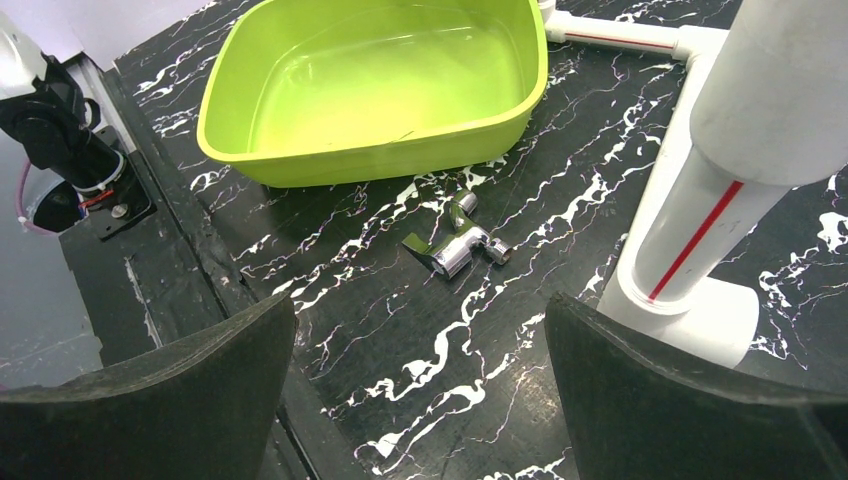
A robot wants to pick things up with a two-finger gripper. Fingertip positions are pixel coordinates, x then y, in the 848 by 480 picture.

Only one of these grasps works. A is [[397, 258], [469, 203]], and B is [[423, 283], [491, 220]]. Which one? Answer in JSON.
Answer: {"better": "B", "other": "finger_hits_object"}

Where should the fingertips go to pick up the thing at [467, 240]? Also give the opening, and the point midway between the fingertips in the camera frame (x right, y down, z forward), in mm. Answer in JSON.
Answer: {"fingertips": [[421, 271], [484, 225]], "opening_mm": 73, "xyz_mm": [26, 3, 401]}

